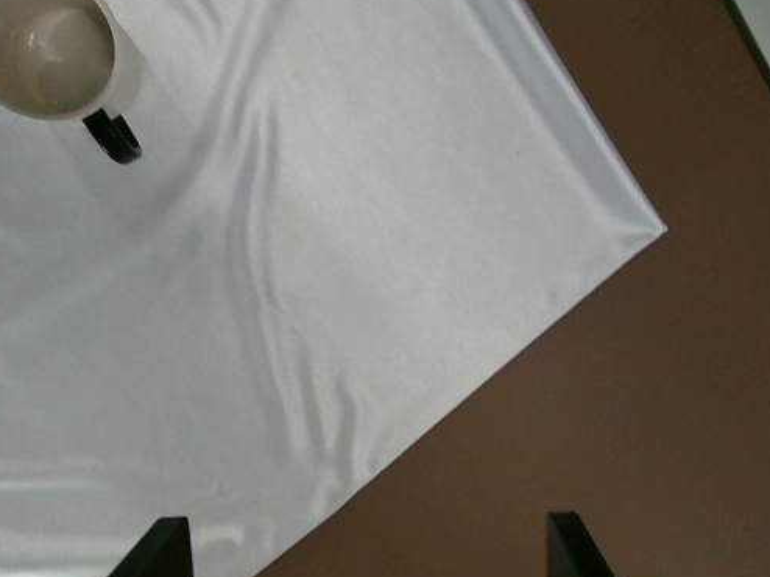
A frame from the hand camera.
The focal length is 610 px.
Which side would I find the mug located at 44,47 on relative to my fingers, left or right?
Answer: left
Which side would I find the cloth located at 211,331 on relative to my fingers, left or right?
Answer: left
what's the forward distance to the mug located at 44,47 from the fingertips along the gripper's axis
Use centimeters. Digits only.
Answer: 30.3
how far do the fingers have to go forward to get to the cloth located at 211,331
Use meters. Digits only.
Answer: 0.348
